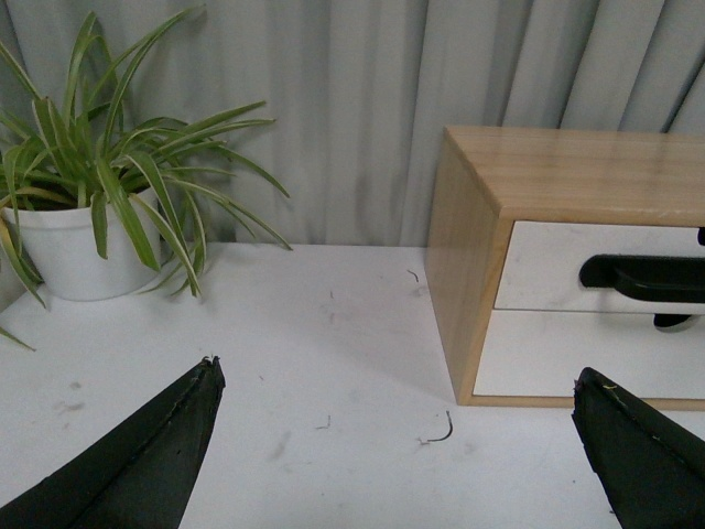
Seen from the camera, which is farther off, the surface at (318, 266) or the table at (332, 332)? The surface at (318, 266), by depth.
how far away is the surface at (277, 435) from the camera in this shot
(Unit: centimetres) The surface at (277, 435) sits about 39.3 cm away.
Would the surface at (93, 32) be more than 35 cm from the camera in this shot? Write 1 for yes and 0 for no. 1
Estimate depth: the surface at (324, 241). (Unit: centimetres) Approximately 71.2 cm.
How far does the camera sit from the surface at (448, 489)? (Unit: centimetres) Close to 35.3 cm.
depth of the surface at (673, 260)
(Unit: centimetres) The surface at (673, 260) sits about 34.3 cm away.
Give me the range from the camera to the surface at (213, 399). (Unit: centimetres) Approximately 9.7 cm.
